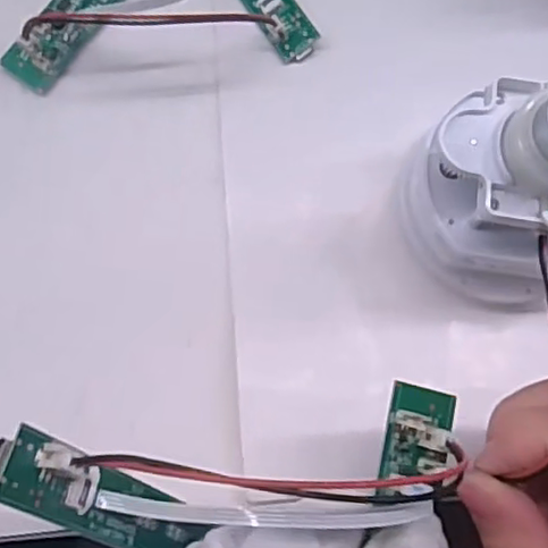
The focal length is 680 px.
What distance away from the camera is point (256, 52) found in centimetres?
26.3

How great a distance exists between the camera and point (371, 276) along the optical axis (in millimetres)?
248

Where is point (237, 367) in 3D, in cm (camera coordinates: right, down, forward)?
(-1.2, 3.1, 23.6)

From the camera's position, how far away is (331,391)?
0.782ft

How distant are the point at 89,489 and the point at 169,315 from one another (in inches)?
3.21

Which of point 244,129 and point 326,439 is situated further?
point 244,129

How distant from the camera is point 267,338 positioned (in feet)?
0.786

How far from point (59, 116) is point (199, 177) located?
0.061 meters

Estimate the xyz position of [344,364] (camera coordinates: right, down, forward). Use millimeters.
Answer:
(24, 31, 241)

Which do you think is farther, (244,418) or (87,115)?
(87,115)

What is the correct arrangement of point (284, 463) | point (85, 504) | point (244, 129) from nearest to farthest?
point (85, 504)
point (284, 463)
point (244, 129)

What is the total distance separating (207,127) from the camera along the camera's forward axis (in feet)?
0.848

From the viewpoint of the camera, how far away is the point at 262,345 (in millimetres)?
239

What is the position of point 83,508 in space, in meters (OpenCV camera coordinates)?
(-0.047, 0.058, 0.177)

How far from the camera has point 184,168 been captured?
0.256 meters

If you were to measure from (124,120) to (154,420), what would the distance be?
112 mm

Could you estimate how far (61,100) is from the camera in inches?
10.26

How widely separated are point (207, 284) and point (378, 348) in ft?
0.211

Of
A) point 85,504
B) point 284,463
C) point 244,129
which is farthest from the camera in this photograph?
point 244,129

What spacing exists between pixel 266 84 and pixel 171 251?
0.075m

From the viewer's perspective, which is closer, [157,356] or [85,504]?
[85,504]

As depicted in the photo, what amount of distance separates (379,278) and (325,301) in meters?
0.022

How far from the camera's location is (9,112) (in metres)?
0.259
